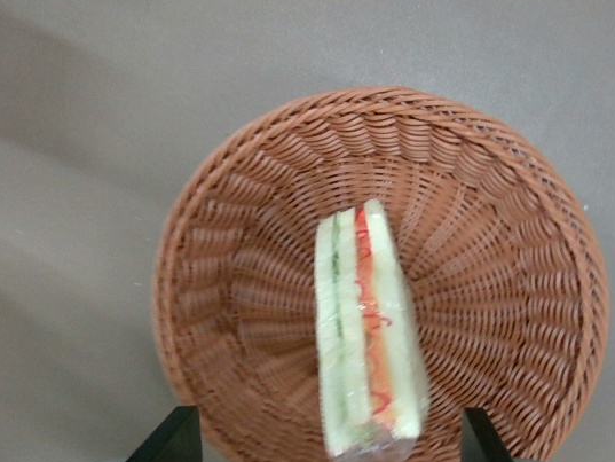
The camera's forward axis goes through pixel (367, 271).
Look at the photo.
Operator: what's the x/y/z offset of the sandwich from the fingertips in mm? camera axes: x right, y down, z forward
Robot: (11, -18, 77)
